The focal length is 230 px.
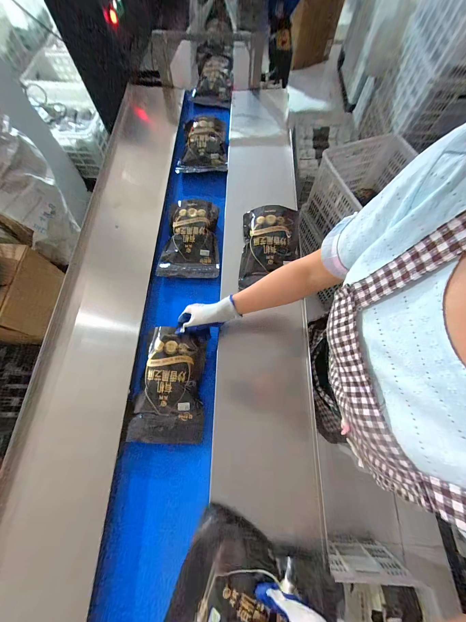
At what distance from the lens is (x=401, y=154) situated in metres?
1.097

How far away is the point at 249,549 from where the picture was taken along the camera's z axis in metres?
0.401

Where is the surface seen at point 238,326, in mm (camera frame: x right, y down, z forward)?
(15, 44, 658)

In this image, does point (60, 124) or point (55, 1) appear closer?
point (55, 1)

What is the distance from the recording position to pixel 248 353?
895 mm

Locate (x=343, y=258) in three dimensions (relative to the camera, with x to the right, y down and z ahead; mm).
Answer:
(160, -76, 331)

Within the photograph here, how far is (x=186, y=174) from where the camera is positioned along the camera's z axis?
0.771 metres

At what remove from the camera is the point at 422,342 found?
0.197m

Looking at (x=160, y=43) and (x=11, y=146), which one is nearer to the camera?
(x=160, y=43)

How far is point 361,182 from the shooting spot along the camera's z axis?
1177mm

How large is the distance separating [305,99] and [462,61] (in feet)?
5.129

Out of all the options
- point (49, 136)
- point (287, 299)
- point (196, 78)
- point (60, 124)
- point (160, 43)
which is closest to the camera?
point (287, 299)

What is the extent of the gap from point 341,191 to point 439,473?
106.3 cm

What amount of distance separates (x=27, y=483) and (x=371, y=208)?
924 mm

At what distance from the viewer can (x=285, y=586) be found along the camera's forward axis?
1.228 ft

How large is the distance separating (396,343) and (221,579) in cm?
48.5

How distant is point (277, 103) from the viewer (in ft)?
3.231

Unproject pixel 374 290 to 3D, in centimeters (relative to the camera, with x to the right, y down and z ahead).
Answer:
(14.6, -2.1, 23.5)

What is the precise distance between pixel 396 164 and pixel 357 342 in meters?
1.346

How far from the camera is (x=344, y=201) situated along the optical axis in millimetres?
986

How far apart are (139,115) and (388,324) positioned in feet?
4.669

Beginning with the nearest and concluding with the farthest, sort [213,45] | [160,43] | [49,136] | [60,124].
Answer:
[160,43]
[213,45]
[49,136]
[60,124]

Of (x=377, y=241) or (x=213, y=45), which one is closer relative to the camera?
(x=377, y=241)
